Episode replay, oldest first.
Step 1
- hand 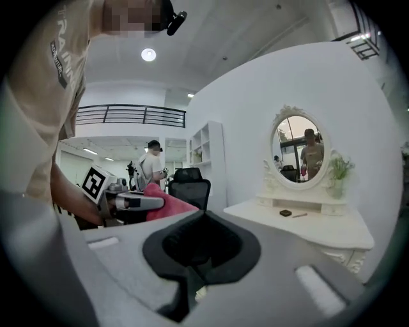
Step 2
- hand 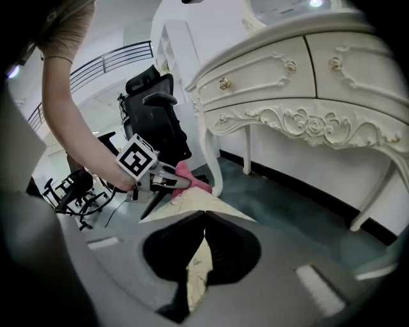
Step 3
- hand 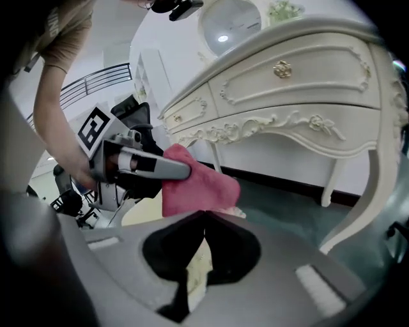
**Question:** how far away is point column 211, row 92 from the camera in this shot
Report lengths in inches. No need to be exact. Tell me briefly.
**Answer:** Point column 211, row 92 sits about 10 inches away.

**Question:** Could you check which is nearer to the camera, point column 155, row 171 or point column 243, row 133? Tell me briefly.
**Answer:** It looks like point column 155, row 171 is nearer.

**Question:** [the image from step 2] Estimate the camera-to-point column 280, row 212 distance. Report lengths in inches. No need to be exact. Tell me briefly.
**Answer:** 19 inches or so.

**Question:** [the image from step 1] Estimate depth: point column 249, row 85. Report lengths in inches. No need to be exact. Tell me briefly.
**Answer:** I'd estimate 41 inches.

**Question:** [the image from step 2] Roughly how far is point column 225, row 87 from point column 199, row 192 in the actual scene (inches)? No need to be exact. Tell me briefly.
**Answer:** Around 11 inches.

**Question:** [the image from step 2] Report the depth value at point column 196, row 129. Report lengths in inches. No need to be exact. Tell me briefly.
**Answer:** About 42 inches from the camera.

